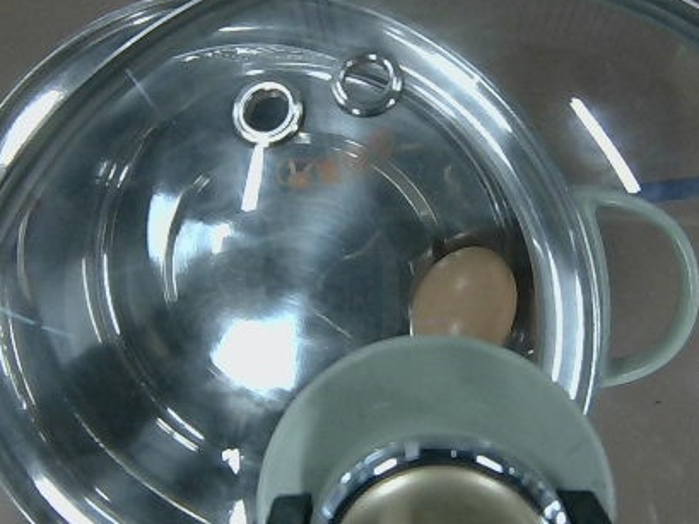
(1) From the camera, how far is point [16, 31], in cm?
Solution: 40.6 centimetres or so.
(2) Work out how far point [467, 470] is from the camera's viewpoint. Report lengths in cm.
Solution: 13.4 centimetres.
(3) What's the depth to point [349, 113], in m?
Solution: The camera is 0.250 metres from point [349, 113].
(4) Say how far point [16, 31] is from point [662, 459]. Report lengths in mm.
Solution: That's roughly 396 millimetres.
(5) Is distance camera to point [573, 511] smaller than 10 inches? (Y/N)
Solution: Y
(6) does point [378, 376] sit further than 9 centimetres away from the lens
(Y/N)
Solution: Y
